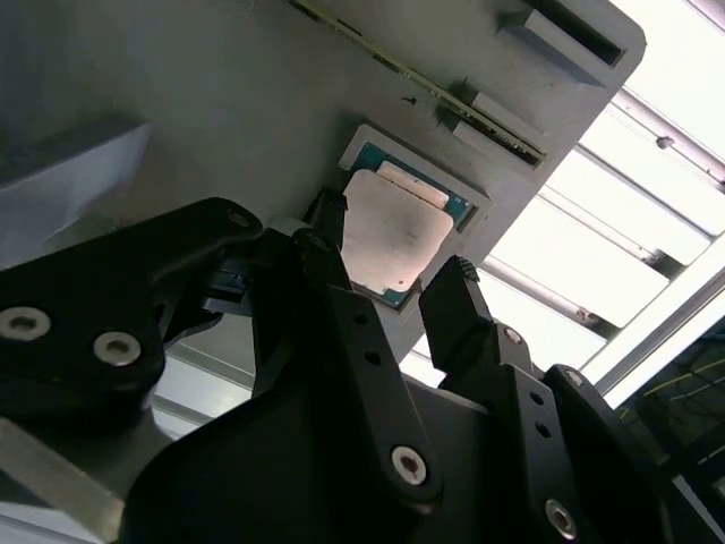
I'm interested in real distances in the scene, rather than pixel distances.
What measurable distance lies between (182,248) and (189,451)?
45 mm

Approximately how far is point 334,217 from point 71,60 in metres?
0.11

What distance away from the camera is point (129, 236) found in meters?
0.09

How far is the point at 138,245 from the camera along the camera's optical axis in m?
0.09

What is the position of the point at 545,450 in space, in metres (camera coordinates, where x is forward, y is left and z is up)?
(0.081, -0.033, -0.033)

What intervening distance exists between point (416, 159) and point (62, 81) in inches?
5.17

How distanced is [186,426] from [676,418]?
156.7cm

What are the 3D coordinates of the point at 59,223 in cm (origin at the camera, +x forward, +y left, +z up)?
(13.6, 9.3, 1.4)

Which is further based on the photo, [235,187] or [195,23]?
[235,187]

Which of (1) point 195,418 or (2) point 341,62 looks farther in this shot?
(1) point 195,418

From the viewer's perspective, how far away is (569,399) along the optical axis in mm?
108

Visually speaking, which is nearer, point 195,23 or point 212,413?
point 195,23

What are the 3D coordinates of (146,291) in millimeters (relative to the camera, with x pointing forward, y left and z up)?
(78, 37, -4)

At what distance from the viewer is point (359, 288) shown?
0.615 ft

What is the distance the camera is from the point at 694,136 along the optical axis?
175 millimetres

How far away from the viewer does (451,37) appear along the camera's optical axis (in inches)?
6.01

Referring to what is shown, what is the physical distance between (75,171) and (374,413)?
119mm

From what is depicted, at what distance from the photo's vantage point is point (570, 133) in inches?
6.55

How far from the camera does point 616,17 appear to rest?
136 millimetres

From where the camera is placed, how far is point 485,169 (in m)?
0.17

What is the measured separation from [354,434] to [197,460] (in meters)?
0.02

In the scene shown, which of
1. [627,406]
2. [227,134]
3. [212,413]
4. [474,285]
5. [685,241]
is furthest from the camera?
[627,406]

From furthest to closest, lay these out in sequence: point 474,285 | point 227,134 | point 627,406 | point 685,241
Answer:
point 627,406, point 685,241, point 227,134, point 474,285
